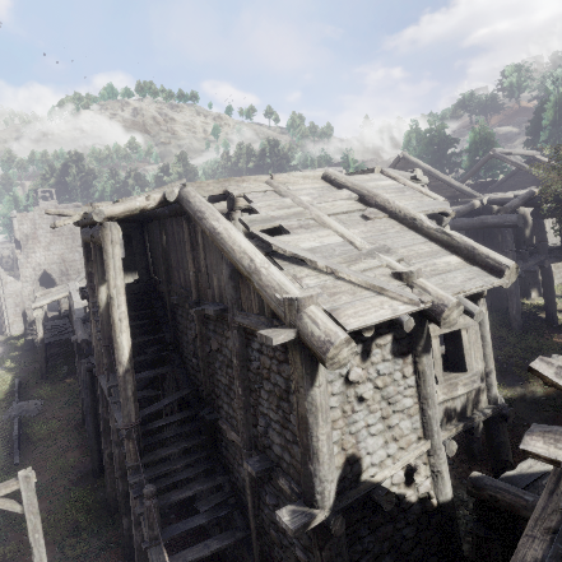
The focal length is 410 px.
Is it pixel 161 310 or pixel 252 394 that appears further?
pixel 161 310

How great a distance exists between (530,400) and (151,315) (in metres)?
13.6

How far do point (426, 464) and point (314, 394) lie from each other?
10.3ft

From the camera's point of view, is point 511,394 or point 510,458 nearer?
point 510,458

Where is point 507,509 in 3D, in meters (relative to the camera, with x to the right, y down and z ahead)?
(3.52, 3.55, 7.14)

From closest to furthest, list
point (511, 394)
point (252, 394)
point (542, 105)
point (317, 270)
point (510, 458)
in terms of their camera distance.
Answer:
point (317, 270) → point (252, 394) → point (510, 458) → point (511, 394) → point (542, 105)

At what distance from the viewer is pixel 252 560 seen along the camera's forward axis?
9677 millimetres

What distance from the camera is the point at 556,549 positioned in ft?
14.0

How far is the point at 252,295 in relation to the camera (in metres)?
8.21

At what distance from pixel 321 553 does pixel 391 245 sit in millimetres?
5975

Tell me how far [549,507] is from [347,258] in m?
4.97

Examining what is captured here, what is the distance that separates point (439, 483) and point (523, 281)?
1750 centimetres

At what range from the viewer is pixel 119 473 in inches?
494

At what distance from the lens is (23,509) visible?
31.0 ft

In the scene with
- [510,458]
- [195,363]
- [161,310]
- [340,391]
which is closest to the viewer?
[340,391]

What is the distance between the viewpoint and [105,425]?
14.4m

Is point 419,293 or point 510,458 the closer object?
point 419,293

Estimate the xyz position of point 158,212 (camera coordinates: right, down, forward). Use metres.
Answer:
(-3.89, -2.19, 12.44)

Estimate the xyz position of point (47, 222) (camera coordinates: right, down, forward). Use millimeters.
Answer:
(-21347, -5364, 35122)

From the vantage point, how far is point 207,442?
11343mm

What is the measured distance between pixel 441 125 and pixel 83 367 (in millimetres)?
46210

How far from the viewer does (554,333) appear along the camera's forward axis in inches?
752

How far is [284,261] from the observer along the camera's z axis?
811 cm
